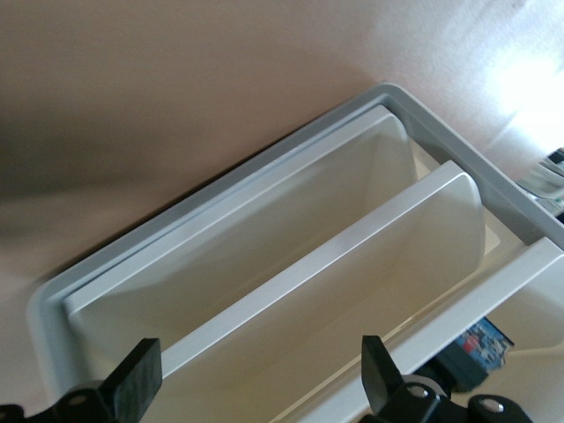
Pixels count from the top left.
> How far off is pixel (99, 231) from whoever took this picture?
20.7 centimetres
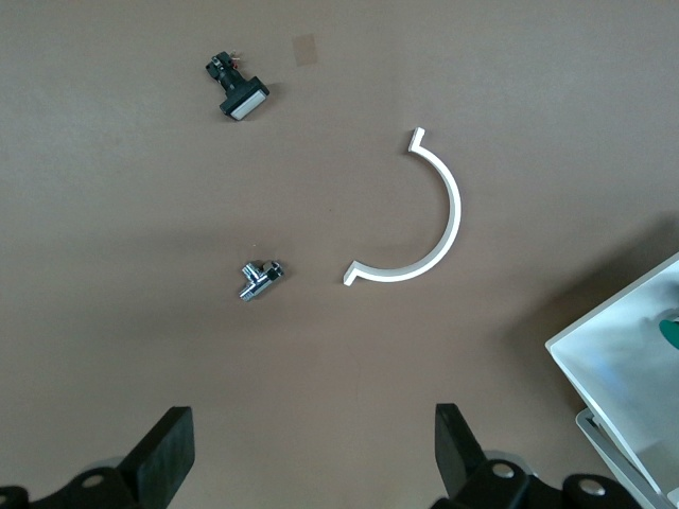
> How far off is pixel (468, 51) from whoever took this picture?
43.6 centimetres
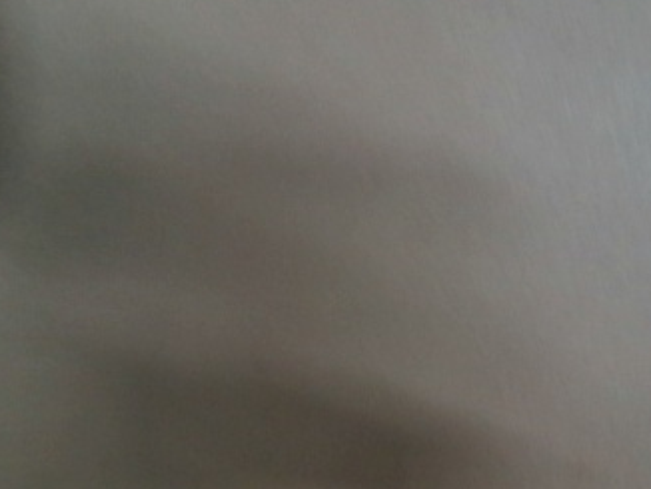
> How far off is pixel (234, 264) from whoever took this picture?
20.0 centimetres
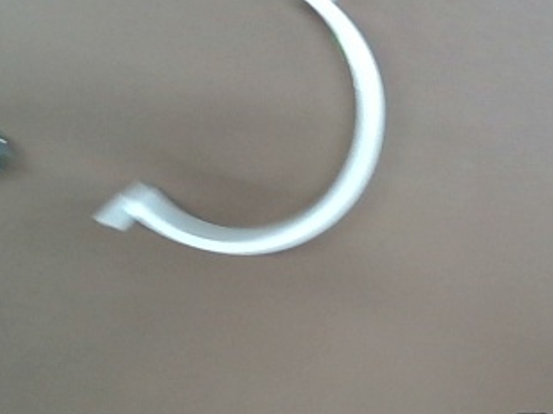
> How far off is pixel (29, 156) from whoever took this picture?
42.5 centimetres
